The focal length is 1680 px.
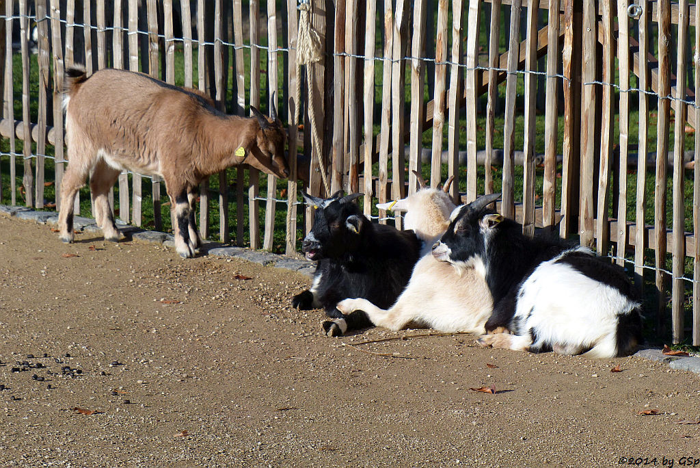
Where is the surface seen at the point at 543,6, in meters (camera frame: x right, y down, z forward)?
(1.41, -1.66, 12.22)

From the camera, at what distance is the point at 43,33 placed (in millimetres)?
16000

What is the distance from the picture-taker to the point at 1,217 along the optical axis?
15891 mm

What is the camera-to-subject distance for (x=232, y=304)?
38.5 feet

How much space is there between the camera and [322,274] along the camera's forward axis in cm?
1179

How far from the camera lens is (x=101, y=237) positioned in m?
14.9

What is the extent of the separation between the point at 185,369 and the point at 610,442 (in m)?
2.76

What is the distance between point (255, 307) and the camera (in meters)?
11.7

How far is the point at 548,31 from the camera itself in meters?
10.9

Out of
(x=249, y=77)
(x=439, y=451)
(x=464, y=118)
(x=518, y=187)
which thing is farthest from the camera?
(x=249, y=77)

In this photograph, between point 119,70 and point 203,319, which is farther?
point 119,70

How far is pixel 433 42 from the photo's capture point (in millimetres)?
25641

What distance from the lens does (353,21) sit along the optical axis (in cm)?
1266

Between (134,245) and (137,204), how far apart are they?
1074 millimetres

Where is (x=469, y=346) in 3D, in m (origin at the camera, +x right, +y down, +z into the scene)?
(0.73, 0.69, 10.25)

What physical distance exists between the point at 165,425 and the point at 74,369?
1544 mm

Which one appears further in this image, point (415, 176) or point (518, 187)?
point (518, 187)

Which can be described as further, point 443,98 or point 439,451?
point 443,98

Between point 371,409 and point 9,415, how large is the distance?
1770 mm

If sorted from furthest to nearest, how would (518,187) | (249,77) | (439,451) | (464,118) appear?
(249,77)
(464,118)
(518,187)
(439,451)

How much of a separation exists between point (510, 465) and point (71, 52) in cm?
920

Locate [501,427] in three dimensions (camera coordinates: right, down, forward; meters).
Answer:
(0.71, 0.91, 7.90)

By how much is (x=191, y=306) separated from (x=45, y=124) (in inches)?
207
